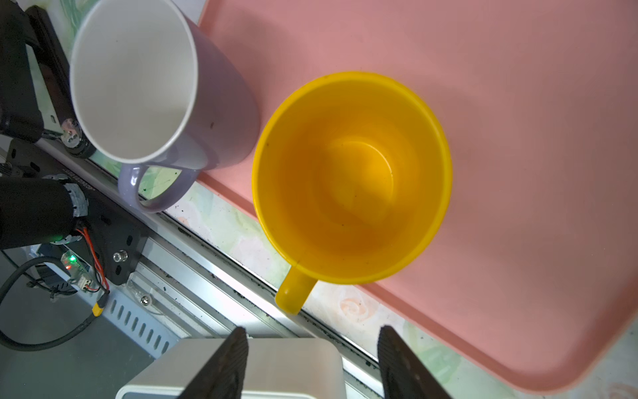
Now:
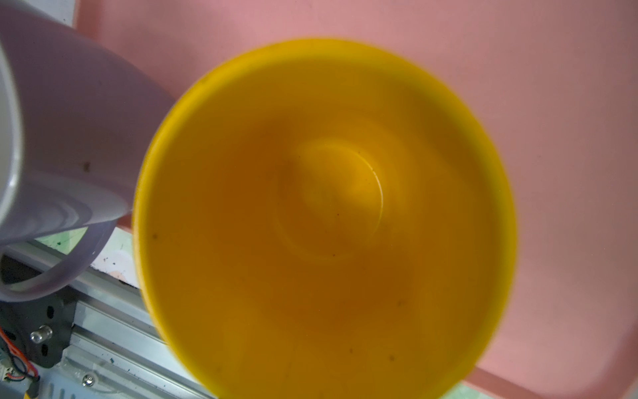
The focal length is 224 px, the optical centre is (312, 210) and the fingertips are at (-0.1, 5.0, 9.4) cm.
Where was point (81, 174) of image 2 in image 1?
[207, 129]
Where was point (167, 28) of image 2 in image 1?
[256, 43]
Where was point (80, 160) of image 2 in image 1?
[211, 119]
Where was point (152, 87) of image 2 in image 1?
[242, 83]
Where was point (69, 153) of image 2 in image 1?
[209, 113]
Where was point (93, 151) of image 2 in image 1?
[217, 115]
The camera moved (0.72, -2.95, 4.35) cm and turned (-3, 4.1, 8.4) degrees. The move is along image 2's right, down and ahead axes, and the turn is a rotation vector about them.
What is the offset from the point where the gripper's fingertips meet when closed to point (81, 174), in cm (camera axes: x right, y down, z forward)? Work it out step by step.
In image 1: (207, 129)
Lens distortion: small
Corrected for the turn = (207, 129) rotated by (3, -4.1, -8.4) degrees = (172, 131)
Shift in x = 172 - 81 = 91 px
Pixels from centre = 172 - 312 = -140 px
Depth = (focal length * move right - pixels from centre * move ahead) / shift = (224 * 0.72 - (-140) * 4.35) / 91 = (161.28 - (-609)) / 91 = 770.28 / 91 = 8.5 cm
Right of the camera = (x - centre x) * depth / focal length = (81 - 312) * 8.5 / 224 = -8.8 cm
Down from the camera = (y - centre y) * depth / focal length = (174 - 210) * 8.5 / 224 = -1.4 cm
From the fingertips = (right, down, depth) - fingertips = (-8.8, -1.4, 8.5) - (-0.1, 5.0, 9.4) = (-8.7, -6.4, -0.9) cm
If I closed now, would that point be between the fingertips? no
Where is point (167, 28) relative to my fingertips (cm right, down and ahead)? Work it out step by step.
In image 1: (256, 43)
Lens distortion: small
Corrected for the turn = (256, 43) rotated by (3, -4.1, -8.4) degrees = (209, 31)
Shift in x = 209 - 167 = 42 px
Pixels from centre = 209 - 312 = -103 px
Depth = (focal length * move right - pixels from centre * move ahead) / shift = (224 * 0.72 - (-103) * 4.35) / 42 = (161.28 - (-448.05)) / 42 = 609.33 / 42 = 14.5 cm
Right of the camera ~ -9.4 cm
Down from the camera ~ -11.1 cm
From the fingertips = (right, down, depth) - fingertips = (-9.4, -11.1, 14.5) - (-0.1, 5.0, 9.4) = (-9.3, -16.1, 5.1) cm
If I closed now, would that point be between the fingertips? no
